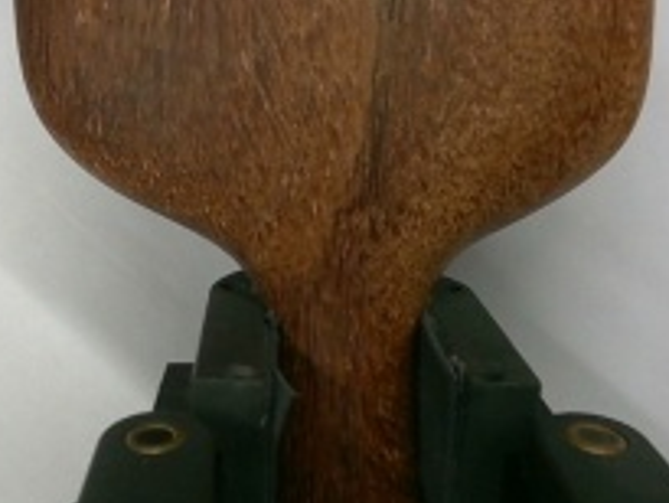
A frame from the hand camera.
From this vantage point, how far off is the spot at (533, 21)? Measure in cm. 7.6 cm
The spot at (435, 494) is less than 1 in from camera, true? no
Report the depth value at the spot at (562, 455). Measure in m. 0.067 m
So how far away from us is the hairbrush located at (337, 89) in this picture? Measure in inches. 3.0 in
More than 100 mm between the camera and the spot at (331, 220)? no
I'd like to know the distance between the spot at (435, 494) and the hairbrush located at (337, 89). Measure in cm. 4.4 cm
